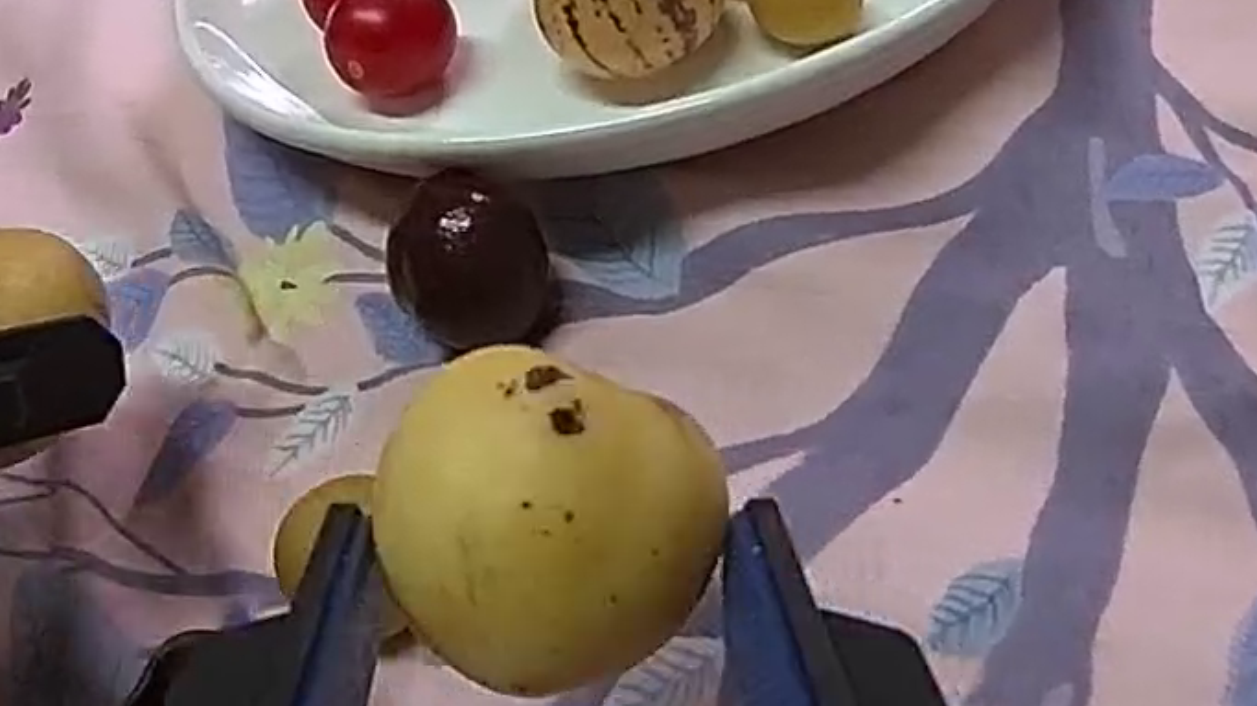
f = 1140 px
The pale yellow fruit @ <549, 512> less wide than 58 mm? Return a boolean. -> True
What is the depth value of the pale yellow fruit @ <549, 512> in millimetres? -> 105 mm
